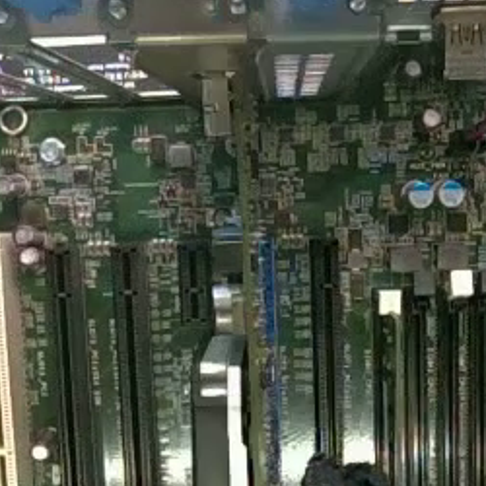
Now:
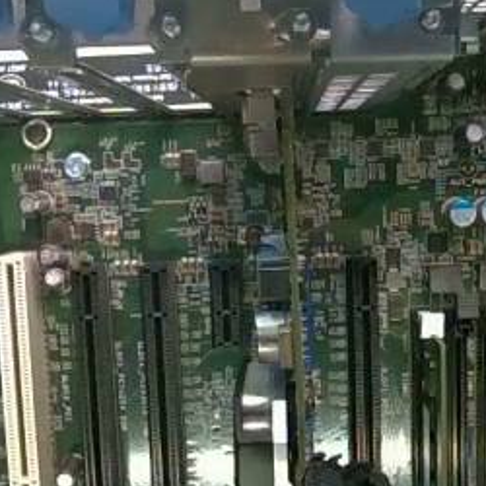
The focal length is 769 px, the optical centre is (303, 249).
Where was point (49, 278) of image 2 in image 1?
[24, 258]
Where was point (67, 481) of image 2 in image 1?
[42, 453]
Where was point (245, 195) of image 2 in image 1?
[213, 178]
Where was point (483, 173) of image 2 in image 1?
[441, 158]
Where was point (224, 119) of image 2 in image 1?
[192, 105]
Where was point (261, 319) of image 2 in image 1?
[217, 291]
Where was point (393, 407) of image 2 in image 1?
[356, 382]
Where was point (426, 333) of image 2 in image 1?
[384, 310]
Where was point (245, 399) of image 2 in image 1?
[203, 367]
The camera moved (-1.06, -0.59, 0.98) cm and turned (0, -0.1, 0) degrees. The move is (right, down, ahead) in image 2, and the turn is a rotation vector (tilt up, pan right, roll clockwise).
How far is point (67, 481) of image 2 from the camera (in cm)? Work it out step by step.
Same point in image 1: (42, 453)
Lens distortion: small
With the camera's turn undone = (42, 453) rotated by (0, 0.1, 0) degrees = (43, 453)
Shift in y = 453 - 481 = -28 px
Pixels from centre = 453 - 249 = 204 px
Depth = (focal length * move down - pixels from centre * move ahead) / shift = (769 * (-0.59) - 204 * 0.98) / (-28) = (-453.71 - 199.92) / (-28) = -653.63 / (-28) = 23.3 cm
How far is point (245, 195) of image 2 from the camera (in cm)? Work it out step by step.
Same point in image 1: (213, 178)
Lens distortion: small
With the camera's turn undone = (213, 178) rotated by (0, 0.1, 0) degrees = (214, 178)
Shift in x = 214 - 245 = -31 px
Pixels from centre = 214 - 303 = -89 px
Depth = (focal length * move right - pixels from centre * move ahead) / shift = (769 * (-1.06) - (-89) * 0.98) / (-31) = (-815.14 - (-87.22)) / (-31) = -727.92 / (-31) = 23.5 cm
